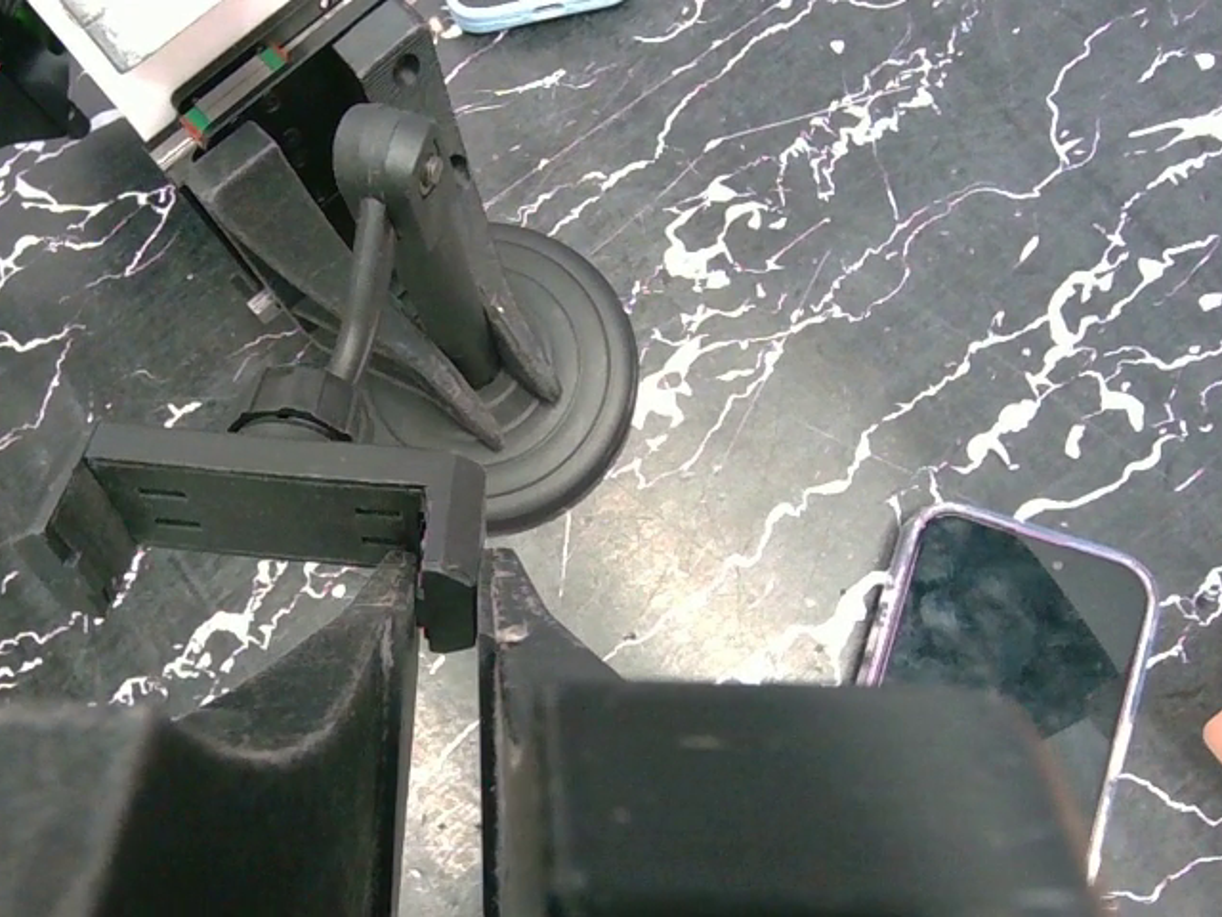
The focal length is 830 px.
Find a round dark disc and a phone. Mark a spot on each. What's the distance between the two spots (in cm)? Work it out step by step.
Round dark disc: at (560, 438), depth ≈ 27.9 cm
Phone: at (1016, 606), depth ≈ 25.7 cm
Gap across the image ≈ 15.1 cm
Depth gap = 27.9 - 25.7 = 2.2 cm
Straight-line distance = √(gap across the image² + depth gap²) = √(15.1² + 2.2²) = 15.3 cm
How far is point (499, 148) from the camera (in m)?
0.317
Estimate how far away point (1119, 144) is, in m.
0.291
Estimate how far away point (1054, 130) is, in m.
0.295
